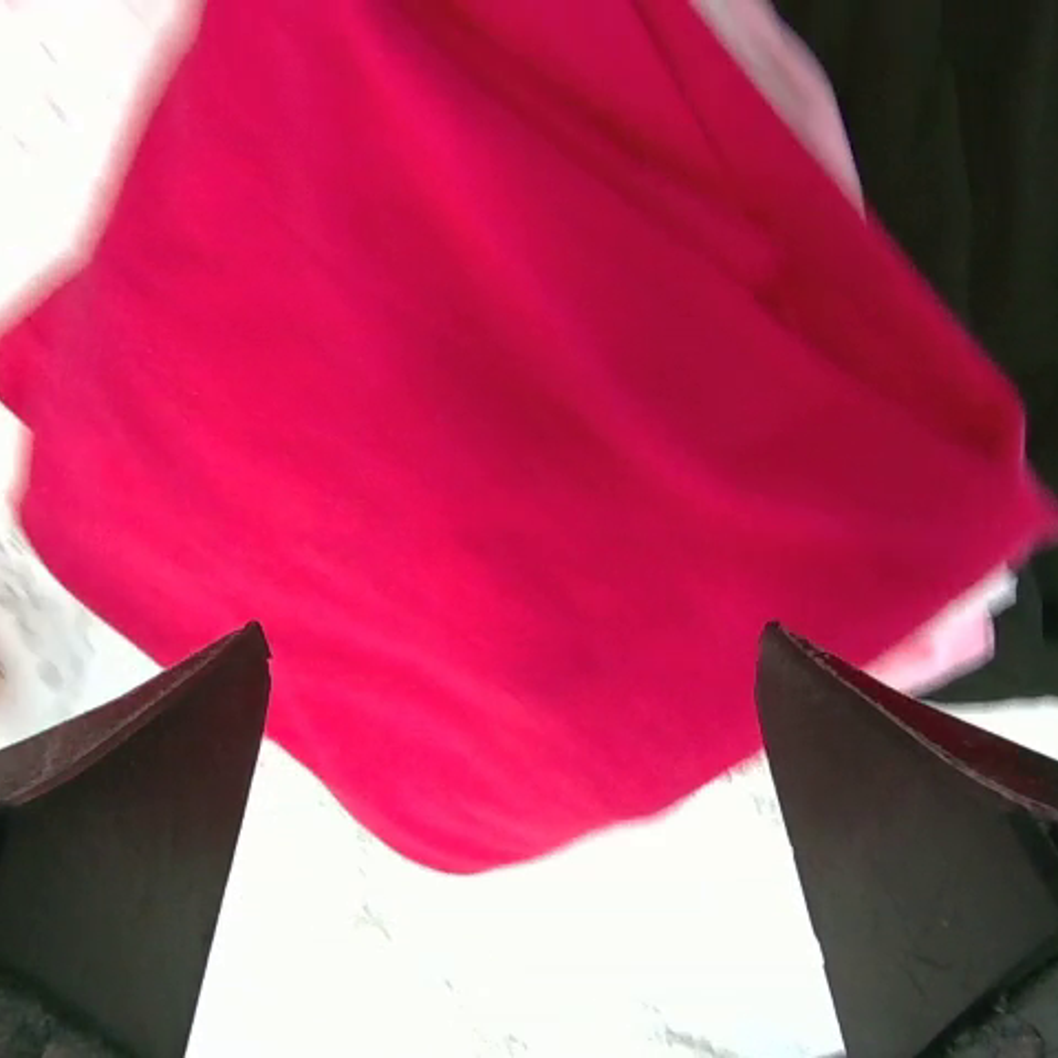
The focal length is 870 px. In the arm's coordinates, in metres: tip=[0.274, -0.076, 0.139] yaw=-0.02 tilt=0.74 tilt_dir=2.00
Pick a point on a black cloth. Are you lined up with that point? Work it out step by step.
Black cloth: pixel (1041, 142)
Going straight down, the gripper lands at: (590, 582)
Offset right in the image ≈ 0.087 m
Offset up in the image ≈ 0.097 m
Image right, in the arm's axes = (cos(yaw), sin(yaw)) = (cos(-0.02), sin(-0.02)) = (1.000, -0.020)
Image up, in the arm's axes = (-sin(yaw), cos(yaw)) = (0.020, 1.000)
Move = offset right × image right + offset up × image up = 0.087 × (1.000, -0.020) + 0.097 × (0.020, 1.000) = (0.089, 0.095) m
New position = tip + move = (0.274, -0.076) + (0.089, 0.095) = (0.363, 0.019) m
Distance to move = √(0.089² + 0.095²) = 0.130 m
Lined up (within 0.02 m)? 0.130 ≥ 0.02, so no
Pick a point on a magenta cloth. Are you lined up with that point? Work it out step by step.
Magenta cloth: pixel (472, 358)
Going straight down, the gripper lands at: (590, 582)
Offset right in the image ≈ -0.029 m
Offset up in the image ≈ 0.049 m
Image right, in the arm's axes = (cos(yaw), sin(yaw)) = (cos(-0.02), sin(-0.02)) = (1.000, -0.020)
Image up, in the arm's axes = (-sin(yaw), cos(yaw)) = (0.020, 1.000)
Move = offset right × image right + offset up × image up = -0.029 × (1.000, -0.020) + 0.049 × (0.020, 1.000) = (-0.028, 0.050) m
New position = tip + move = (0.274, -0.076) + (-0.028, 0.050) = (0.246, -0.026) m
Distance to move = √((-0.028)² + 0.050²) = 0.057 m
Lined up (within 0.02 m)? 0.057 ≥ 0.02, so no
